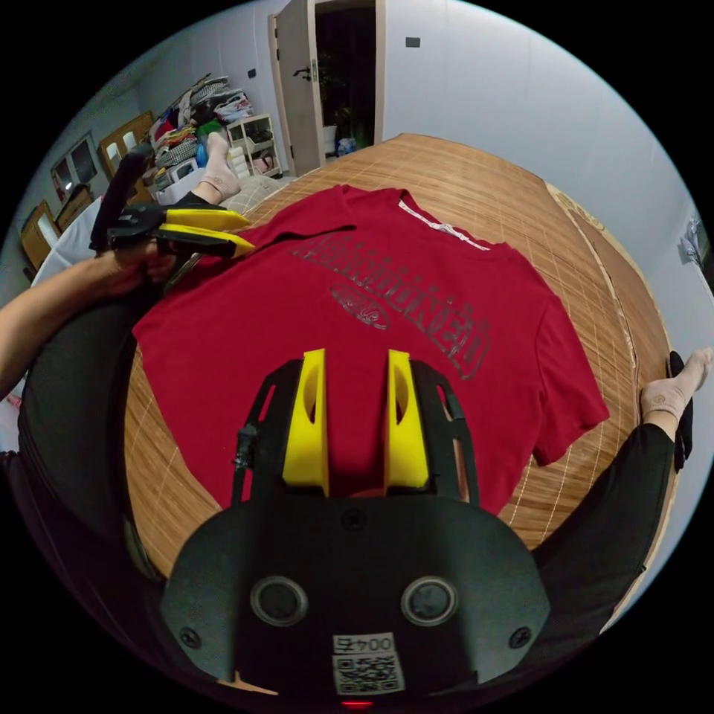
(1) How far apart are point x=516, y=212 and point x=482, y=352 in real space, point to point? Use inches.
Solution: 15.7 in
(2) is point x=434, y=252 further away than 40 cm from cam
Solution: no
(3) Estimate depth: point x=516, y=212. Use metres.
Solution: 0.287 m
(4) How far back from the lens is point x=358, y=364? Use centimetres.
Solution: 15.8 cm
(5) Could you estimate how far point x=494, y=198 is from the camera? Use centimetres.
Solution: 30.6 cm
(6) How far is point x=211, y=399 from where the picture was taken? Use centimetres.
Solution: 14.5 cm
